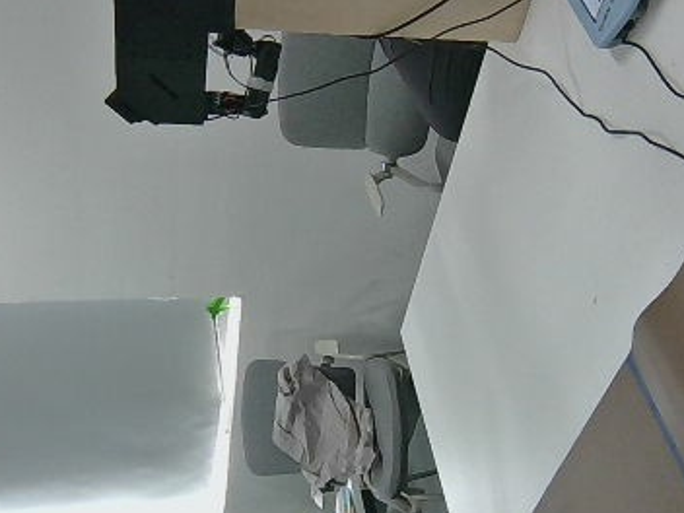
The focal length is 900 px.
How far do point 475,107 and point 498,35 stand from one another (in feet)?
0.608

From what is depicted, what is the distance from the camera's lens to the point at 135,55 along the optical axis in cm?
118.9

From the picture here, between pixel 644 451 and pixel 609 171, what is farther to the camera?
pixel 609 171

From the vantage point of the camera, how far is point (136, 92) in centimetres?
122.5

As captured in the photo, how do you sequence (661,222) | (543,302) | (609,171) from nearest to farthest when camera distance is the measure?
1. (661,222)
2. (609,171)
3. (543,302)

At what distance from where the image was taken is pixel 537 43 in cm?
120.8

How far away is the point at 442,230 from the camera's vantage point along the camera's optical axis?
1.573m

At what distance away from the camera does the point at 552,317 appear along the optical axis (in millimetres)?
1163

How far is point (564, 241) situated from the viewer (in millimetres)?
1127

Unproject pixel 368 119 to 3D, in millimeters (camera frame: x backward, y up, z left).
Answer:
(-2450, 371, -71)

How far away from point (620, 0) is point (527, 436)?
595mm

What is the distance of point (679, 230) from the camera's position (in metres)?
0.892

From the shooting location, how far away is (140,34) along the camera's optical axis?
117.0 cm

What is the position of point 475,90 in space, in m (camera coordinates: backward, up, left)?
(-1.418, 0.260, -0.209)

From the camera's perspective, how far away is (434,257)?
1621mm

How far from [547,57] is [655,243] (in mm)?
350

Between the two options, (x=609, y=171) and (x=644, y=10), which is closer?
(x=644, y=10)

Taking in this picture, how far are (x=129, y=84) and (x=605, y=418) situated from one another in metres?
0.758

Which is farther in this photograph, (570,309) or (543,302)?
(543,302)

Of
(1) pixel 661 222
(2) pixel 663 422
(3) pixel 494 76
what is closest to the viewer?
(2) pixel 663 422

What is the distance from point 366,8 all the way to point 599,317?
50.0cm

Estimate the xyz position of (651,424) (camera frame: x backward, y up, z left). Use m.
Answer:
(-0.754, -0.143, -0.263)

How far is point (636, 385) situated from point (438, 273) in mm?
828
